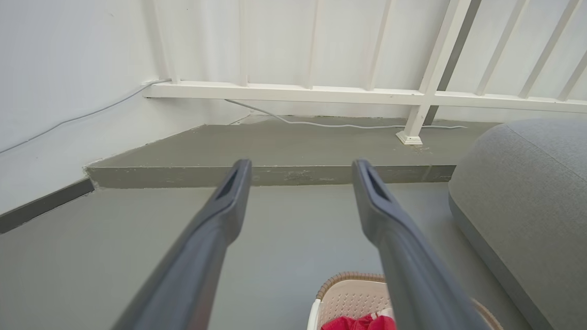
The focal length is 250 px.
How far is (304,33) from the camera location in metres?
0.756

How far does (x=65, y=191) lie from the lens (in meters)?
0.650

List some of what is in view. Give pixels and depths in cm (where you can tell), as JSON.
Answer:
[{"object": "cable", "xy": [323, 125]}, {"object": "white railing", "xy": [428, 97], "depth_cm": 79.7}, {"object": "white wall", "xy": [40, 79], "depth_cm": 50.0}, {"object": "basket", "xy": [344, 298], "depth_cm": 43.4}]

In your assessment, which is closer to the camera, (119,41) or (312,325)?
(312,325)

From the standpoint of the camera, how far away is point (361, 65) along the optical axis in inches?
32.37

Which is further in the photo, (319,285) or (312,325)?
(319,285)

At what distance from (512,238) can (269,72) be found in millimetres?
756

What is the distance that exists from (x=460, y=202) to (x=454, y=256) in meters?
0.132

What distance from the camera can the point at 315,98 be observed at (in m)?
0.745

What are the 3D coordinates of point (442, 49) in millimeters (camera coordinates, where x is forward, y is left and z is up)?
(713, -436, 338)

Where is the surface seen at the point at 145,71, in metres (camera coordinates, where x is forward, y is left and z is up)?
(0.660, 0.400, 0.253)

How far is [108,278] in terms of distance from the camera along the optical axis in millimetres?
517

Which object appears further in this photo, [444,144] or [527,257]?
[444,144]

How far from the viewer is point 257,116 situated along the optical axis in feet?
3.128

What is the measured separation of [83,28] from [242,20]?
0.351 meters

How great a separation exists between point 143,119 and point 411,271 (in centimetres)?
82.6

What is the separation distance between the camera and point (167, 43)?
0.640m

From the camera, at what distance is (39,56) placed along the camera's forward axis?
0.481 m
